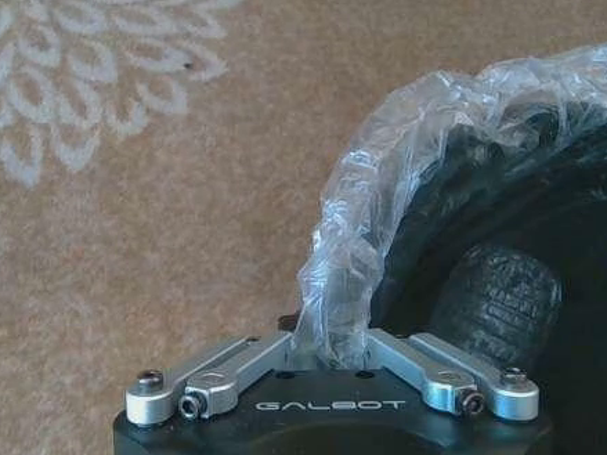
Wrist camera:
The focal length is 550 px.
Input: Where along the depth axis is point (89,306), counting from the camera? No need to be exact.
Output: It's 40 centimeters away.
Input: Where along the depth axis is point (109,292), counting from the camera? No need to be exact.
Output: It's 41 centimeters away.
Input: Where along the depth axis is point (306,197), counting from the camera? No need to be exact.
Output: It's 47 centimeters away.
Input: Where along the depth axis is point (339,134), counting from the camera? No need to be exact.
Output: It's 51 centimeters away.
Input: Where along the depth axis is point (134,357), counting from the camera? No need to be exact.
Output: It's 39 centimeters away.
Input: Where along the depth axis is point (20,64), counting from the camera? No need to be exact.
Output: It's 47 centimeters away.
